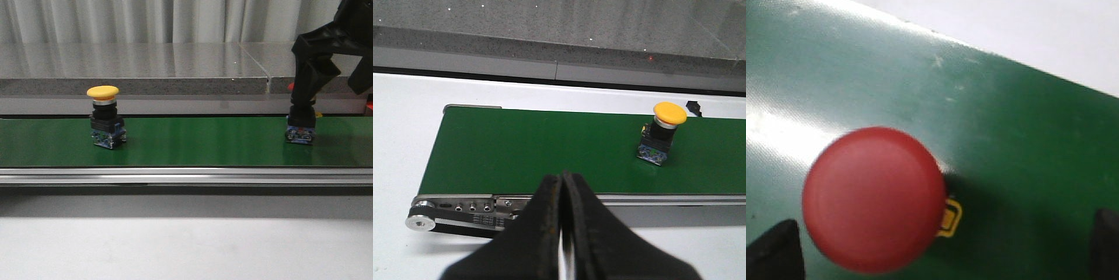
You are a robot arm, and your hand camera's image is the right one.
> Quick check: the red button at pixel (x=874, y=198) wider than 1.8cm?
Yes
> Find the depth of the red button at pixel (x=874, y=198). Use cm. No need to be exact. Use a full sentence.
From where the picture was taken, the red button at pixel (x=874, y=198) is about 10cm away.
